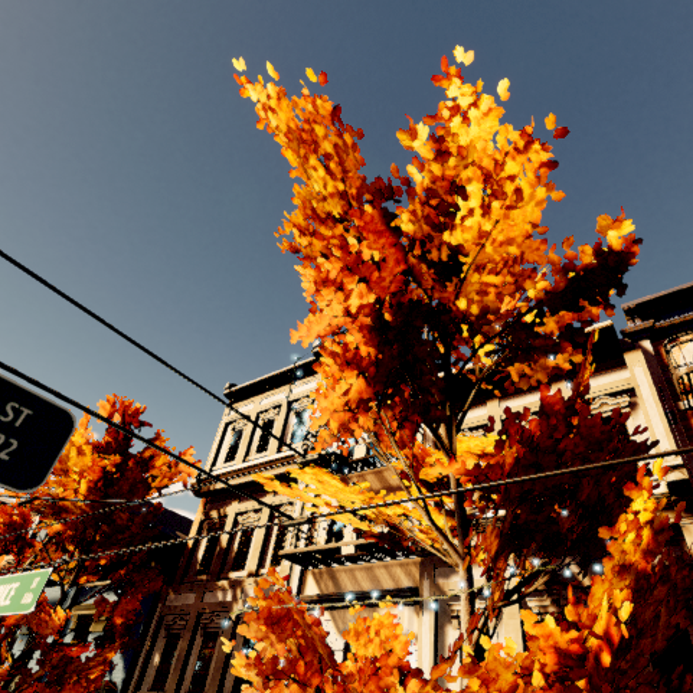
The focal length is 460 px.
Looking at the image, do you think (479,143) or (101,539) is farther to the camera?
(101,539)

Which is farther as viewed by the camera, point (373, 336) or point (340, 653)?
point (340, 653)

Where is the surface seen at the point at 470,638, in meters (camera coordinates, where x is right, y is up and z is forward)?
(1.28, -2.99, 4.55)

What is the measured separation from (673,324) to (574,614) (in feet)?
28.2

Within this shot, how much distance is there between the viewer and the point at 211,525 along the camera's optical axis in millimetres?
15789

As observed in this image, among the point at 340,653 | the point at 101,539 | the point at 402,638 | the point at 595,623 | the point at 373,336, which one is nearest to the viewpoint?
the point at 595,623

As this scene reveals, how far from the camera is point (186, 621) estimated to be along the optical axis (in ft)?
43.7

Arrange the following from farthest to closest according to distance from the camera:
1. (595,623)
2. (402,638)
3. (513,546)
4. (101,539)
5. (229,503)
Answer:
(229,503) → (101,539) → (402,638) → (513,546) → (595,623)

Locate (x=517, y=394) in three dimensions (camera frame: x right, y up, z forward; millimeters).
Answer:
(4168, -1136, 10807)

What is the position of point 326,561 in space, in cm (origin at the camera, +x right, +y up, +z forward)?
(-46, -528, 1127)

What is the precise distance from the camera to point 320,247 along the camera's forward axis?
20.1 ft

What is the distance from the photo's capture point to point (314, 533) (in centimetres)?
1255

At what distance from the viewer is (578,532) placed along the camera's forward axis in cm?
496

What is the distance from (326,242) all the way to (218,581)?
39.5 feet

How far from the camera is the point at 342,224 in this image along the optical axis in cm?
631

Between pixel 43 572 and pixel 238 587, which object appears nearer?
pixel 43 572

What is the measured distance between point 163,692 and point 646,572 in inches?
535

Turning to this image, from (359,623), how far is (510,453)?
13.8 feet

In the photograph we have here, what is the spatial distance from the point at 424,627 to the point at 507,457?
650 cm

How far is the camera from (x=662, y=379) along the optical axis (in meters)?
8.99

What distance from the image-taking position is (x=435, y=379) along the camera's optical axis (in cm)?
637

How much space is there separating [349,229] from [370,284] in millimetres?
1143

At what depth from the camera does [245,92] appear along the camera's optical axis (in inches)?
232
